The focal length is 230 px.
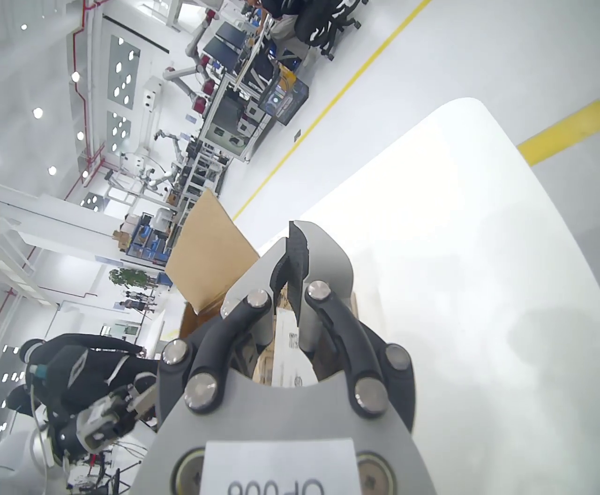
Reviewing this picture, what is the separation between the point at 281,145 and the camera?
2705 mm

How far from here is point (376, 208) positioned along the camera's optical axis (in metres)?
0.356

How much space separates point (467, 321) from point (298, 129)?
2529 mm

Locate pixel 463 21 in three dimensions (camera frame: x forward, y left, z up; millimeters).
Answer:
(1074, -886, 1132)

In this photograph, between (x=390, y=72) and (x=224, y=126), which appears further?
(x=224, y=126)

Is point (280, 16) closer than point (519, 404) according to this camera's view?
No

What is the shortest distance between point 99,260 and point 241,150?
4918 mm

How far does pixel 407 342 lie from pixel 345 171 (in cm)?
138.2

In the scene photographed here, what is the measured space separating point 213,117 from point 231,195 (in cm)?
124.2

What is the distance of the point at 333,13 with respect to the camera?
7.192 ft

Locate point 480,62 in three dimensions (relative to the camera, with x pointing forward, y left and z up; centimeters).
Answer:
(94.0, -83.5, 78.4)

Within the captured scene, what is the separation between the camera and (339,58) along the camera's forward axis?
217.1 cm

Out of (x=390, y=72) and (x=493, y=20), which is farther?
(x=390, y=72)

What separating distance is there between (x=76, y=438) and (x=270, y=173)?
2.618 m

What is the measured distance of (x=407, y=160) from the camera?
1.105 feet

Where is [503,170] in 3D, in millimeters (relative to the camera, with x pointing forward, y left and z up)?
(224, -218, 68)

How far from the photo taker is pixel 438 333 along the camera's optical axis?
0.228m

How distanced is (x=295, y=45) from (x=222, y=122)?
55.04 inches

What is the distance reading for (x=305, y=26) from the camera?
88.59 inches

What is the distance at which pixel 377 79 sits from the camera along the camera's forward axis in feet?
5.091

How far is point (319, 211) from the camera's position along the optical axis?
0.492 metres

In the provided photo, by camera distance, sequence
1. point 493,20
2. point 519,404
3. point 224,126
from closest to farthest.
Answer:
1. point 519,404
2. point 493,20
3. point 224,126

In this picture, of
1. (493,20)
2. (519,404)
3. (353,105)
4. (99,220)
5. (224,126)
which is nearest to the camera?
(519,404)
